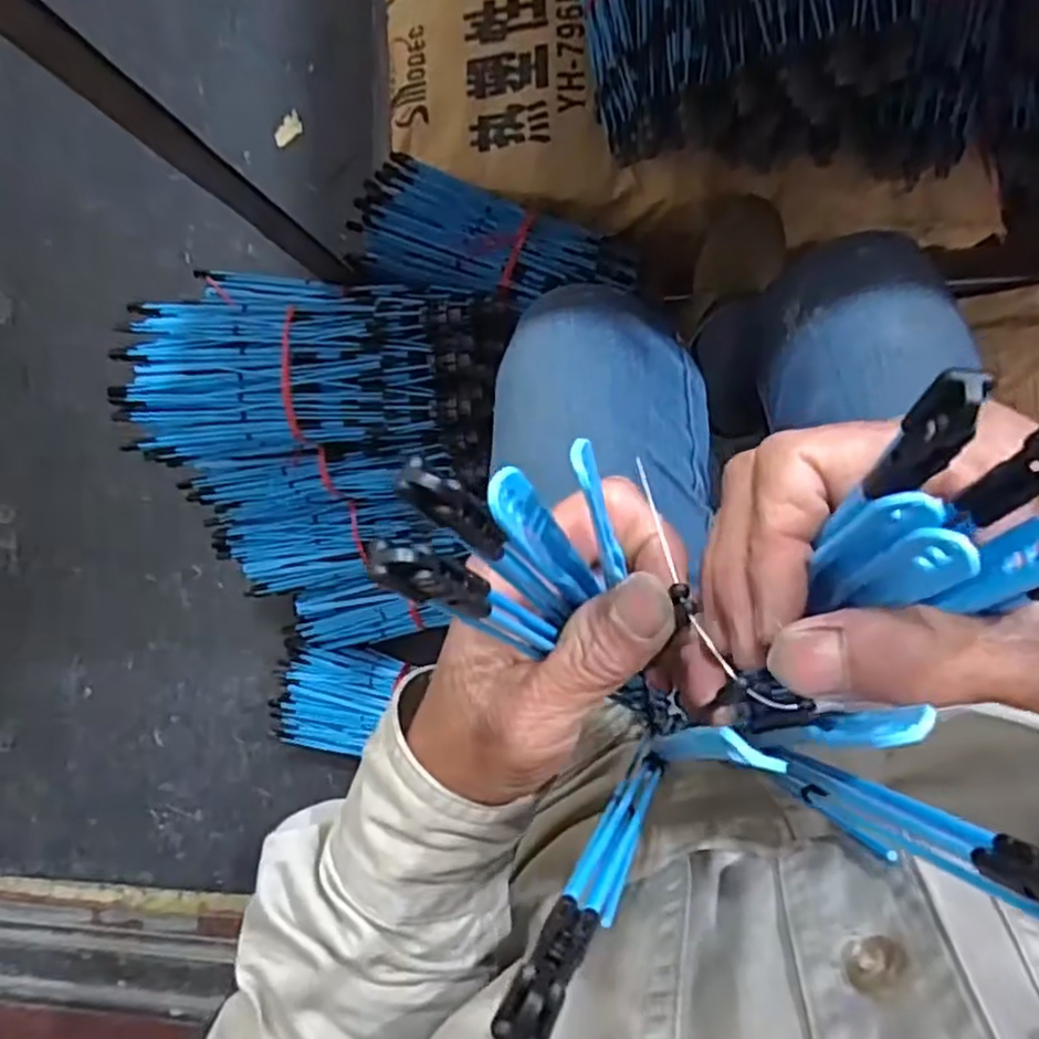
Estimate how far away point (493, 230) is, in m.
0.746
